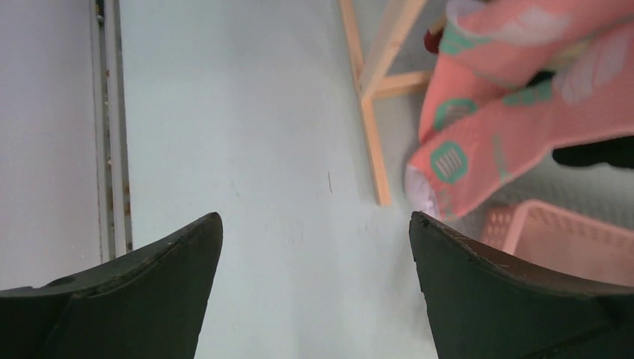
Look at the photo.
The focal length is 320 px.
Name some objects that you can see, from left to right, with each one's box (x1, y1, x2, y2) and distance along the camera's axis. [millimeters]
wooden rack: [339, 0, 431, 206]; 325 mm
pink towel: [405, 0, 634, 220]; 325 mm
pink plastic basket: [481, 200, 634, 286]; 393 mm
black cloth: [527, 72, 634, 169]; 219 mm

